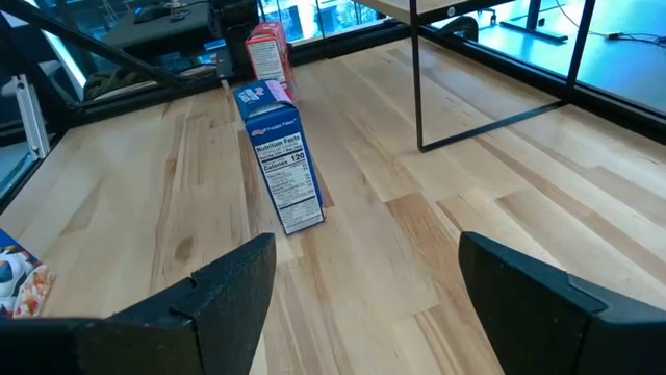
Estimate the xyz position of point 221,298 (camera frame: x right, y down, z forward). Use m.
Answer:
(-0.024, 0.023, 0.068)

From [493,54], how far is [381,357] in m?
0.50

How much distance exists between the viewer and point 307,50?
0.71m

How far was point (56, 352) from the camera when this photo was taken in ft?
0.12

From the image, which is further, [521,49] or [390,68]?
[521,49]

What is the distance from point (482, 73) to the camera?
20.78 inches

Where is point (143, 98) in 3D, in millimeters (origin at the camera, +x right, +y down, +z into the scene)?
(-386, -174, 657)

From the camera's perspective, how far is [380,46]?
28.05 inches

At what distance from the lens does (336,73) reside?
0.63 meters

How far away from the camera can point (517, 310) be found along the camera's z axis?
0.251 feet

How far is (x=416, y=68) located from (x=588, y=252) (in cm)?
21.4

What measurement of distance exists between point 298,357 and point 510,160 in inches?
11.01

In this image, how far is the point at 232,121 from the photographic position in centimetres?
54.1

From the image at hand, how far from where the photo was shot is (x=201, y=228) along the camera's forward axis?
0.35 m

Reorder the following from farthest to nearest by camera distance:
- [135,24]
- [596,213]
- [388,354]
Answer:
[135,24], [596,213], [388,354]

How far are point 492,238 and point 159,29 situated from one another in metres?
1.05

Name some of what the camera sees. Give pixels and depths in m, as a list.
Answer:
- blue box (277, 156): 0.268 m

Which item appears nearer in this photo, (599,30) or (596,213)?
(596,213)
